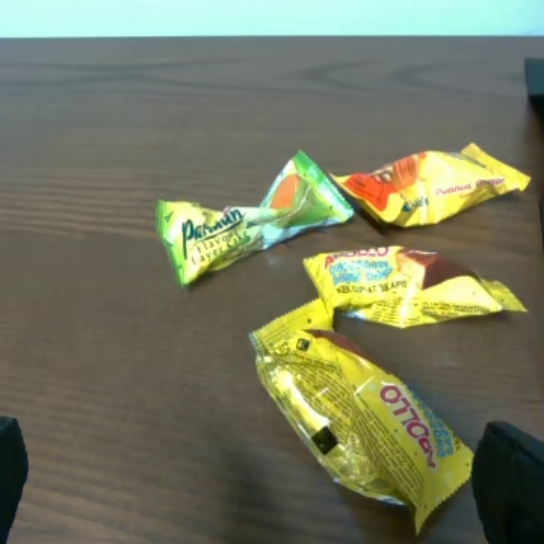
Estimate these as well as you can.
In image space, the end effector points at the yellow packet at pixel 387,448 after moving down.
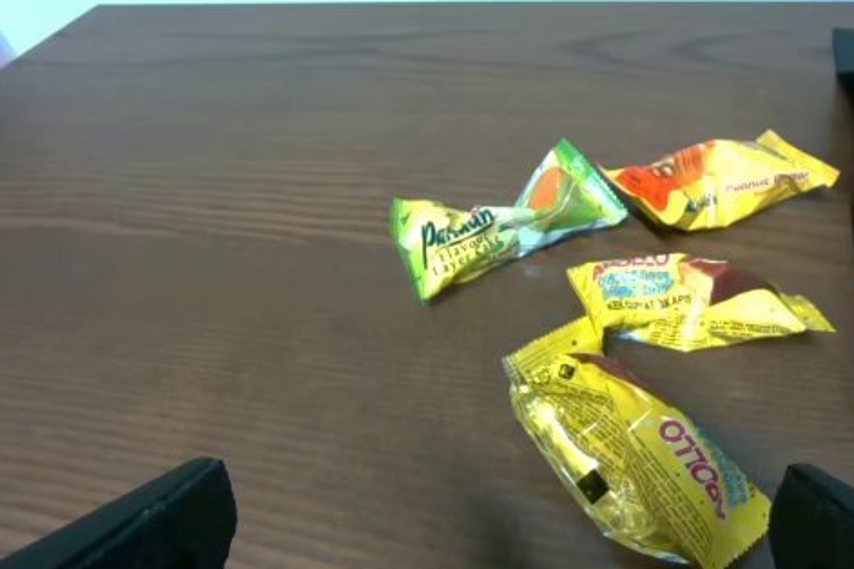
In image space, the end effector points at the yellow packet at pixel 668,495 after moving down.
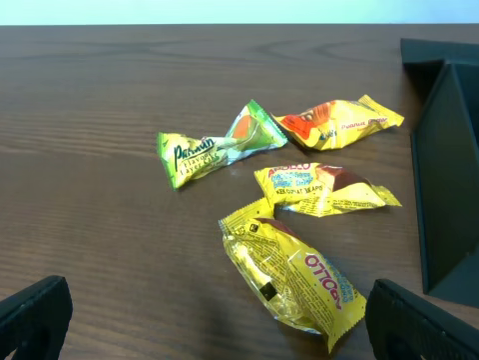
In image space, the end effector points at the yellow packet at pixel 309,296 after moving down.
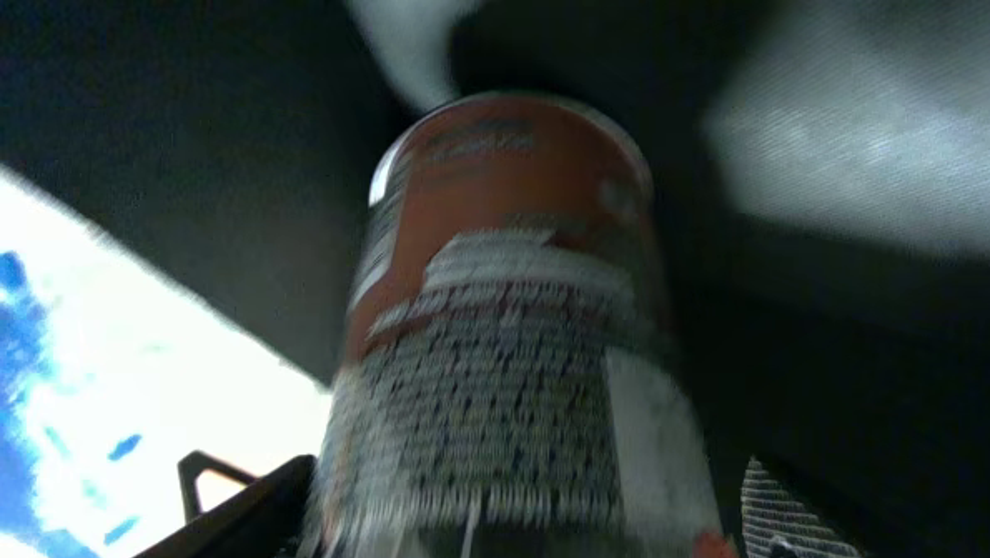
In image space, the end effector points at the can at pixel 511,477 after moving up.
